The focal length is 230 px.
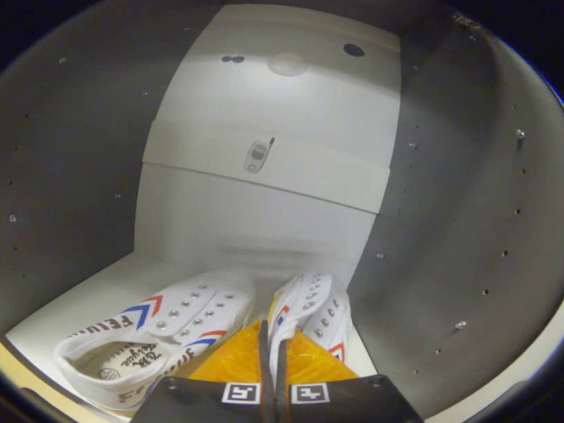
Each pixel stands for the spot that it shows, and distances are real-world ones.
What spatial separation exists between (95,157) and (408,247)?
327 millimetres

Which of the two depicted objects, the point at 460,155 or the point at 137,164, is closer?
the point at 460,155

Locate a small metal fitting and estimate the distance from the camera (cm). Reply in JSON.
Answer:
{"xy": [256, 156], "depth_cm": 26.5}

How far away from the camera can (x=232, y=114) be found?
257mm

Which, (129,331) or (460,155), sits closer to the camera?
(129,331)

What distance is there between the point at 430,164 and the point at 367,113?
0.131 m

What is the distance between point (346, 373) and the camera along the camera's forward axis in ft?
0.238

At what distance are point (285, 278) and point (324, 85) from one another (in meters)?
0.302

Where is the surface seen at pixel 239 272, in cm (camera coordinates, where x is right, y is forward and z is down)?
(-5.6, 28.2, 9.0)

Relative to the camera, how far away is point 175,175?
0.264 metres

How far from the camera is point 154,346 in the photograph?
0.095 metres

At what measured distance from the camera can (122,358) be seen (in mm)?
76

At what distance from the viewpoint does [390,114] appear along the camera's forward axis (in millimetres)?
261

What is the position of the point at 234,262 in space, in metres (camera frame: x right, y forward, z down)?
(-0.061, 0.281, 0.075)

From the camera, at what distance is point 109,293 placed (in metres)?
0.166

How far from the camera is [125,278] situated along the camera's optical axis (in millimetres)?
205

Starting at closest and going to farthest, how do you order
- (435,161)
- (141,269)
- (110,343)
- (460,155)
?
1. (110,343)
2. (460,155)
3. (435,161)
4. (141,269)

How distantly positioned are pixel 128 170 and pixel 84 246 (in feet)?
0.396

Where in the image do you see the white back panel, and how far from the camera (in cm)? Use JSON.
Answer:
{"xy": [256, 217], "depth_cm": 27.3}
